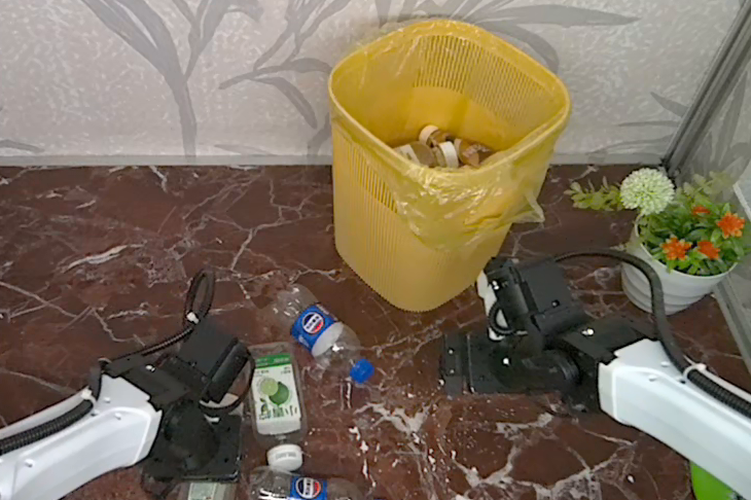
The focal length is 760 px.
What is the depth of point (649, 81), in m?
1.18
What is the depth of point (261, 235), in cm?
114.9
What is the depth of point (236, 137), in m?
1.25
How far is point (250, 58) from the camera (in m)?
1.14
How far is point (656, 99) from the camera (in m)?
1.20
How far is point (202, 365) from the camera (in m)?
0.71
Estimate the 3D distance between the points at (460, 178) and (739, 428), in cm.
37.0
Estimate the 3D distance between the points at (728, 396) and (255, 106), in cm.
82.8
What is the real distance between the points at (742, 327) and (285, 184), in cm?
70.6
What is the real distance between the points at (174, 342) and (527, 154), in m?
0.44
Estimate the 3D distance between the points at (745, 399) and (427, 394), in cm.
47.8
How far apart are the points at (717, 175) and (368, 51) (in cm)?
47.3
